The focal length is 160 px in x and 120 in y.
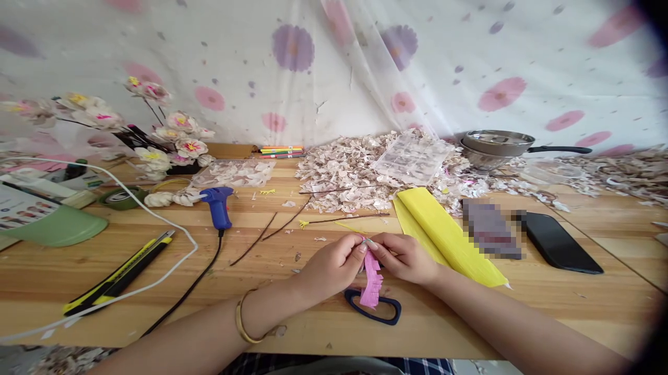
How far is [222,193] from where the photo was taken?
1.104ft

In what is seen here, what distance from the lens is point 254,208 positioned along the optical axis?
385 millimetres

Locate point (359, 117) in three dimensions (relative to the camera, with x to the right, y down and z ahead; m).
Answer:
(0.070, -0.279, 0.485)

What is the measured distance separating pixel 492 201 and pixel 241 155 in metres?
0.75

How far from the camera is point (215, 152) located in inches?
20.99

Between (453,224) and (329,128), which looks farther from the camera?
(329,128)

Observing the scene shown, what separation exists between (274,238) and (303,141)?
0.43 m

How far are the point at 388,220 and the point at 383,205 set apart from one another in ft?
0.17

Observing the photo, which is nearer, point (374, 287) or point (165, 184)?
point (374, 287)

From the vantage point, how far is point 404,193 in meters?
0.40

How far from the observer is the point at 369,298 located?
0.21 meters

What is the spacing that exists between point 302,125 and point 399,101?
28.5cm

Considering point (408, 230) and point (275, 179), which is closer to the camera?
point (408, 230)

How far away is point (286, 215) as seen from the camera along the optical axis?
366mm

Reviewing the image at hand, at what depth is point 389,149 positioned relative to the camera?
48.7cm

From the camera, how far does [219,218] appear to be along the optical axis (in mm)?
322

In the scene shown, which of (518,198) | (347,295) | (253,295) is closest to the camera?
(253,295)

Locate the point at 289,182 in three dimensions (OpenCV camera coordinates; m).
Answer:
(-0.131, -0.024, 0.457)

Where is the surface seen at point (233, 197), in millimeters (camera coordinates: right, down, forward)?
(-260, 29, 416)

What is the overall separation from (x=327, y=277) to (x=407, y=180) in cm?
33.5

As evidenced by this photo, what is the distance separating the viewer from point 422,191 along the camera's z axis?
0.39 metres

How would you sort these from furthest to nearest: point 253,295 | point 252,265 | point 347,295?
point 252,265 → point 347,295 → point 253,295

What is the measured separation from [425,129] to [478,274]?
0.47 meters
